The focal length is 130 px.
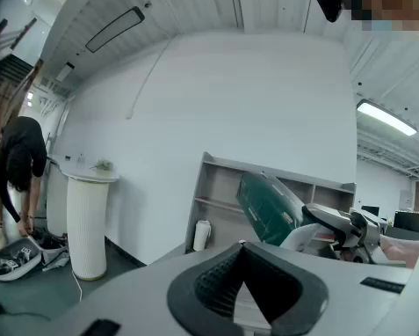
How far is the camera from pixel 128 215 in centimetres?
106.0

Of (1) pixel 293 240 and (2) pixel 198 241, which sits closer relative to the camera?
(1) pixel 293 240

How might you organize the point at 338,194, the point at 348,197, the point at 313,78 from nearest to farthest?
the point at 348,197 → the point at 338,194 → the point at 313,78

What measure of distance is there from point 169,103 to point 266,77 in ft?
2.644

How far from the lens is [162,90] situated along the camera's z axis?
1171 millimetres

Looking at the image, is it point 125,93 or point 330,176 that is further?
point 125,93

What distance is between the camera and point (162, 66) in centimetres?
128.2

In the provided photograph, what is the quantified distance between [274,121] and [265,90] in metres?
0.260

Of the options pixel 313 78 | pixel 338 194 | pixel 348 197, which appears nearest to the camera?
pixel 348 197

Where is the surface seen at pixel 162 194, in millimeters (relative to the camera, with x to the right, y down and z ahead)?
(-345, 185, 967)

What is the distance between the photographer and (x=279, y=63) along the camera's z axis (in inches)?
33.44

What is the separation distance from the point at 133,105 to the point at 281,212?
160.6 centimetres

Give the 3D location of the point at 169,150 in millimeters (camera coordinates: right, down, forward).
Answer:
(-297, -136, 1008)

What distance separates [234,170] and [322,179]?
560 mm

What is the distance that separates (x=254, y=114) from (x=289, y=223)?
33.27 inches

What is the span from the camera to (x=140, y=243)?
0.980m

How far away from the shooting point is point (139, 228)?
100.2 centimetres

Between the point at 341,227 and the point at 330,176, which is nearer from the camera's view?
the point at 341,227

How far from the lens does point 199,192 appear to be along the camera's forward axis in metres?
0.790

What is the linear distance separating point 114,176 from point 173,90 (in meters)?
0.867

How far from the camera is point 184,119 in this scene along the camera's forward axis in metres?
1.017

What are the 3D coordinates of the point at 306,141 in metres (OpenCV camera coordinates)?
(0.598, -0.185, 0.692)

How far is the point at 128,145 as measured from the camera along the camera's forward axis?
46.76 inches
